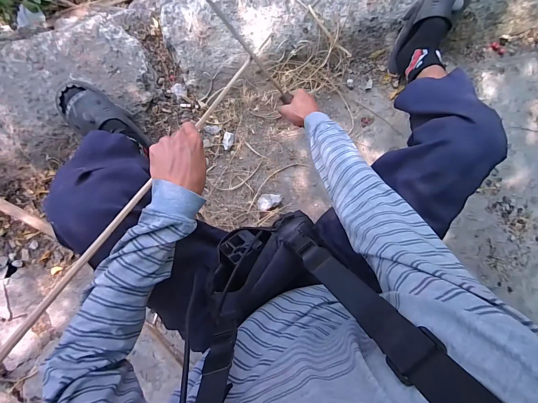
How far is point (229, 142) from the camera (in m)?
0.906
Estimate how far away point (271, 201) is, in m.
0.904
